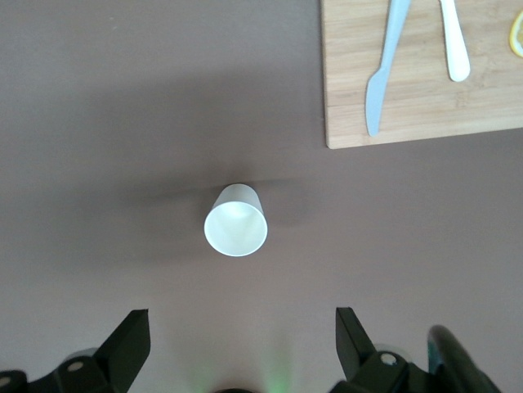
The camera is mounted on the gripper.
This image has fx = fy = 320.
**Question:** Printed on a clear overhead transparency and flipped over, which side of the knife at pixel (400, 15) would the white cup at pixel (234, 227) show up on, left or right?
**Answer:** right

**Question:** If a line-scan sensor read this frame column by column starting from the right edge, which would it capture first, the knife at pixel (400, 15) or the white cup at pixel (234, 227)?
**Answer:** the knife

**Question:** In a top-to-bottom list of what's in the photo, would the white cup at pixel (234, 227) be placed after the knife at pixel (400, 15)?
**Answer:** yes

